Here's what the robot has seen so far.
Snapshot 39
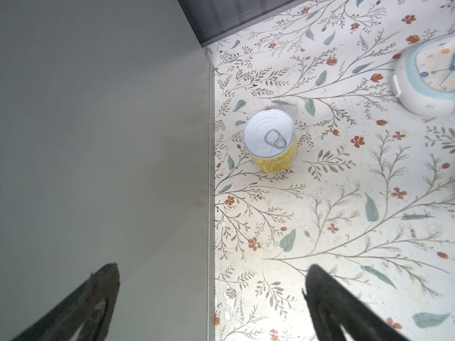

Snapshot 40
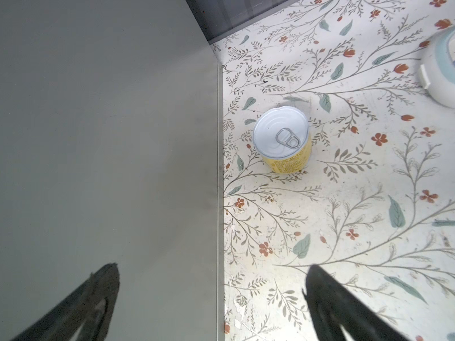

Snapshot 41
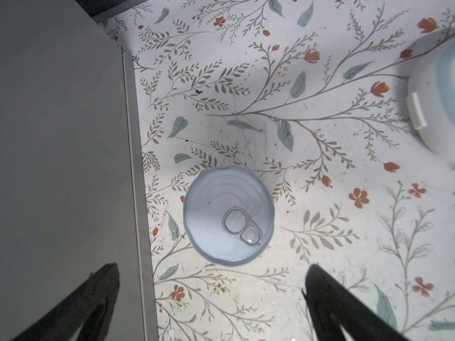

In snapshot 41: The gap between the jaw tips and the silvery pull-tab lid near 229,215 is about 6.3 cm.
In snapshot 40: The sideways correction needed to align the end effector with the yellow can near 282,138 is 9.8 cm to the right.
